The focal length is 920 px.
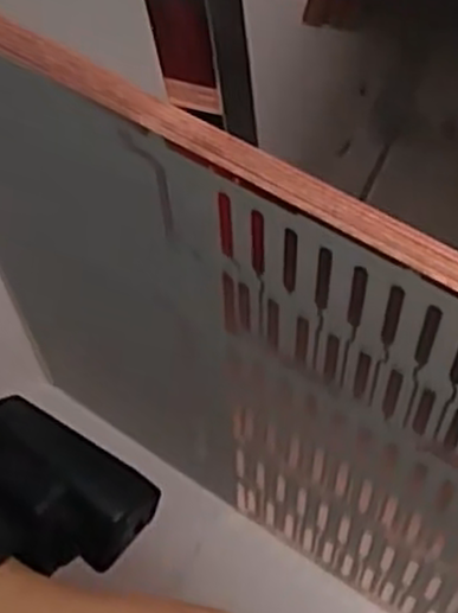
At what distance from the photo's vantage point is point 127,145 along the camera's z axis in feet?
1.504

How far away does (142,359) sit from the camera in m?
0.686

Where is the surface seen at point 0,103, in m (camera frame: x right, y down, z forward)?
(-0.122, -0.110, 0.506)

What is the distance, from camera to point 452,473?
51.6cm

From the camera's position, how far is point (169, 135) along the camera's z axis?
0.432m

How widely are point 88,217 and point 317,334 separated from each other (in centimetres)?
15.9

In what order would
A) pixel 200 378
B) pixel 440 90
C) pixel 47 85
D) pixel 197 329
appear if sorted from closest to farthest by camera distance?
pixel 47 85
pixel 197 329
pixel 200 378
pixel 440 90

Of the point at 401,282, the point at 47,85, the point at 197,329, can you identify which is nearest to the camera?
the point at 401,282

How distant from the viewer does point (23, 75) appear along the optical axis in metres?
0.470

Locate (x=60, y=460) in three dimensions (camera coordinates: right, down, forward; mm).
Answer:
(-61, 56, 357)

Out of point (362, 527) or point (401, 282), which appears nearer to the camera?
point (401, 282)

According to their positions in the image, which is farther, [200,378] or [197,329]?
[200,378]

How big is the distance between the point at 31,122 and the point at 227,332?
0.552 ft

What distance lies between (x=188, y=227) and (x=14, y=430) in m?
0.166

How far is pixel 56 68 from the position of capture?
45.5 centimetres

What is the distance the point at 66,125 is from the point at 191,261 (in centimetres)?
9.9

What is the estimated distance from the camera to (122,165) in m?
0.479

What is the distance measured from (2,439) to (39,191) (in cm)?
24.4

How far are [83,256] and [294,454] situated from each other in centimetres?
20.1

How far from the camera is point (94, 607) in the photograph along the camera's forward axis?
31.9 cm

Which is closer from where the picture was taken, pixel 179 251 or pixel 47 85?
pixel 47 85

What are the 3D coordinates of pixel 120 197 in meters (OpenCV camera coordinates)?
(-0.059, -0.060, 0.511)

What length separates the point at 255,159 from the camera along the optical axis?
419mm
